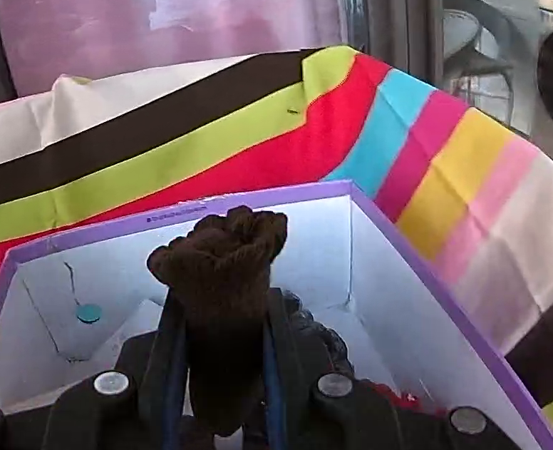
the brown glove at <226, 275> observed depth (inches): 4.0
distance camera to the surface at <531, 441> (inches): 5.5
measured distance the brown glove at <226, 275> to the surface at <171, 33> (inches): 18.4
larger camera distance the surface at <395, 174> or the surface at <171, 33>: surface at <171, 33>
the surface at <193, 196> camera distance (inches): 17.1
the surface at <178, 187> → the surface at <193, 196> length (inches): 0.7
